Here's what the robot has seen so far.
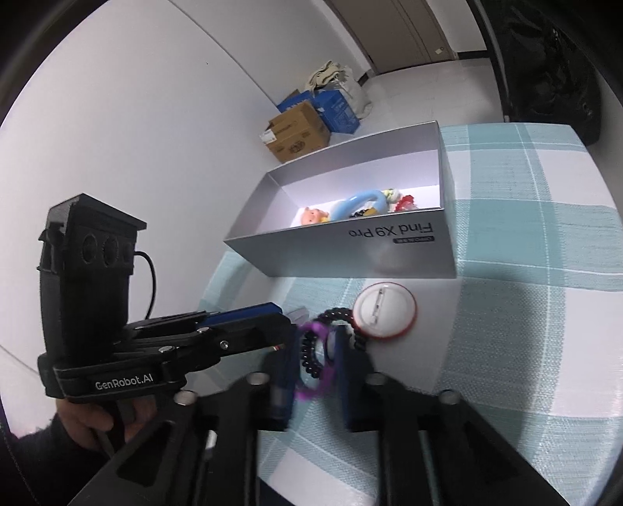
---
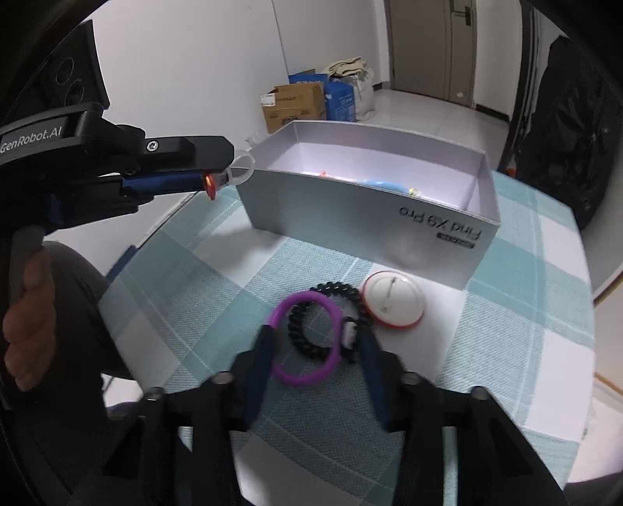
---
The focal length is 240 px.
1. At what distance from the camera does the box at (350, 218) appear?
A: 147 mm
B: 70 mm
A
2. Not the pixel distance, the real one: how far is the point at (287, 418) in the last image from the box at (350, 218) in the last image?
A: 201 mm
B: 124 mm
B
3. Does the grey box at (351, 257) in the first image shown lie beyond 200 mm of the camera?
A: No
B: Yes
A
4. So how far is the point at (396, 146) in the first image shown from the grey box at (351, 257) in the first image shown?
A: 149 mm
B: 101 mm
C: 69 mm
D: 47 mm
B
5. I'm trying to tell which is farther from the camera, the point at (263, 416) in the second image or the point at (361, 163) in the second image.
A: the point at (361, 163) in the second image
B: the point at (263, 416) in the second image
A
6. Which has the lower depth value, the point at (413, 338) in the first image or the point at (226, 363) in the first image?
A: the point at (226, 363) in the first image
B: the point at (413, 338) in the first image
B
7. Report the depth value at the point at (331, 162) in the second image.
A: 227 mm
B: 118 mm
A
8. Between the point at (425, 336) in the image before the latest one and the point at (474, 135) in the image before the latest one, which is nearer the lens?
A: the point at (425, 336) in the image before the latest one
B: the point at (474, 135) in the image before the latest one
A
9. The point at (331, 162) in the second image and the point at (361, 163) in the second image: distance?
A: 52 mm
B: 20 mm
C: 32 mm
C
